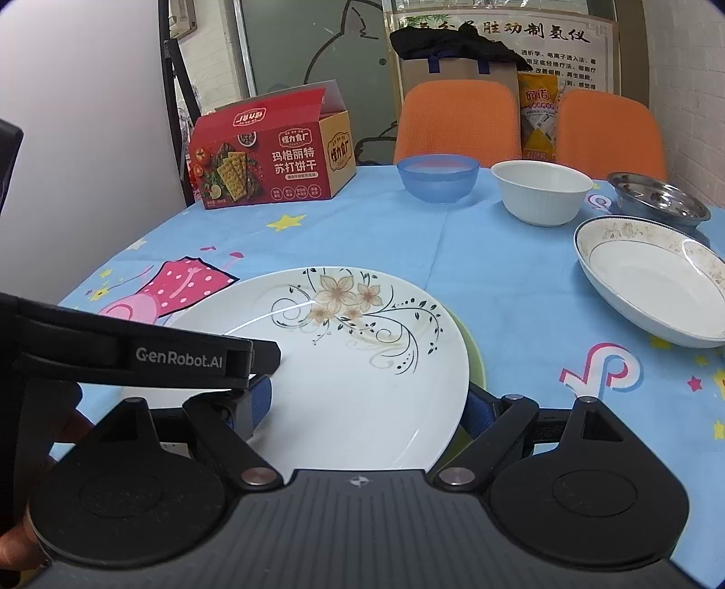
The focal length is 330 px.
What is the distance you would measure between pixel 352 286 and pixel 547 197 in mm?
208

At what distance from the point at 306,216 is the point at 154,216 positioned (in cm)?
48.6

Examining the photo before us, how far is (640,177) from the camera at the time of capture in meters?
0.30

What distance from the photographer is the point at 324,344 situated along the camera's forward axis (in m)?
0.18

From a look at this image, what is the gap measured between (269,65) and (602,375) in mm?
1791

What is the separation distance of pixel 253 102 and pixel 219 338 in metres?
0.46

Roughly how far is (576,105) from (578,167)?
180 millimetres

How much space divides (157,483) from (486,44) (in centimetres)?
128.9

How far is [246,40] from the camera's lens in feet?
4.24

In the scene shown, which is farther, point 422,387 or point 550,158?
point 550,158

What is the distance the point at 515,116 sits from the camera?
721 mm

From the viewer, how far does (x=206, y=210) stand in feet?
1.61

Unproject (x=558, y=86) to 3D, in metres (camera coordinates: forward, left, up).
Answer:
(0.940, -0.751, 0.795)

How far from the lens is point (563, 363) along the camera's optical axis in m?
0.17

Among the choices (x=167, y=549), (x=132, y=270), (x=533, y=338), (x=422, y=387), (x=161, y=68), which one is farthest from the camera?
(x=161, y=68)

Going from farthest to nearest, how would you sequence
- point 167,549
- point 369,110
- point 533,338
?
point 369,110 → point 533,338 → point 167,549

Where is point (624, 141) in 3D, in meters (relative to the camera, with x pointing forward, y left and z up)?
(0.640, -0.716, 0.421)

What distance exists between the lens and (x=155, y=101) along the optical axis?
54.3 cm

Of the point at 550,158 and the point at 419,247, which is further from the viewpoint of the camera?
the point at 550,158

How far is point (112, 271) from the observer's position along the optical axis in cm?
36.7

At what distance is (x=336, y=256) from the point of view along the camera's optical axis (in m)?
0.30

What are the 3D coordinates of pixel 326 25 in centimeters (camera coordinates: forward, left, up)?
(114.9, 15.5, 120.6)

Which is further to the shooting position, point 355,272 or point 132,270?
point 132,270
